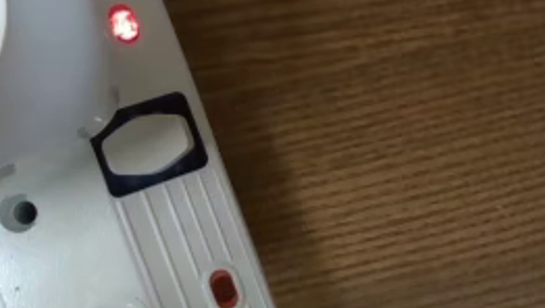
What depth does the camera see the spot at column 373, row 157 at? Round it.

Approximately 0.15 m.

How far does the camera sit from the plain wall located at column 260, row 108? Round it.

I don't see the plain wall anywhere in the frame.

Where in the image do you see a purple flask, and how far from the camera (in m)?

The camera can't see the purple flask from here.

